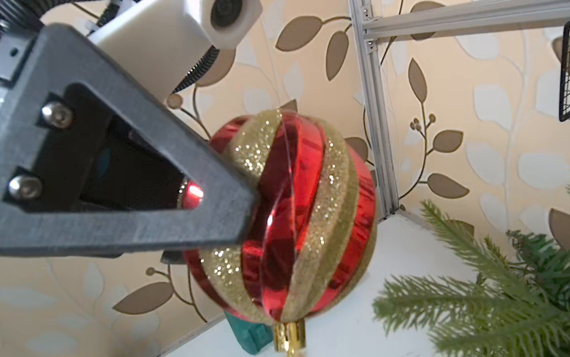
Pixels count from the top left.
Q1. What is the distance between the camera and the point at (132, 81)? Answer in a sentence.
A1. The point at (132, 81) appears at a camera distance of 4.1 in.

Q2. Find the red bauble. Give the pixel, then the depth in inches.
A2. (291, 219), 3.8 in

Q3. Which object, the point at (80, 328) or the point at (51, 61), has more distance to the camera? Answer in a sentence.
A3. Given the point at (80, 328) and the point at (51, 61), the farther one from the lens is the point at (80, 328).

